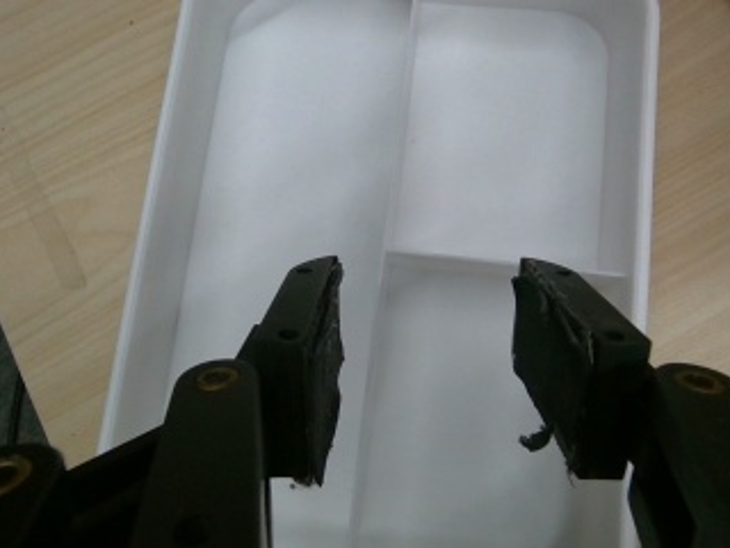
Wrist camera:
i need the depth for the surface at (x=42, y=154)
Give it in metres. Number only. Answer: 0.202
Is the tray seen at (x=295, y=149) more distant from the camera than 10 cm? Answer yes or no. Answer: yes
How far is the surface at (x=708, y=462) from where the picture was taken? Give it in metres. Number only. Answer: 0.053
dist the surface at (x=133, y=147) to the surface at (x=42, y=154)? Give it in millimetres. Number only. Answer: 38
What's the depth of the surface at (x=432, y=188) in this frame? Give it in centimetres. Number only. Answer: 18.3
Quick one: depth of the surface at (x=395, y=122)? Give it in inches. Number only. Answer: 7.4
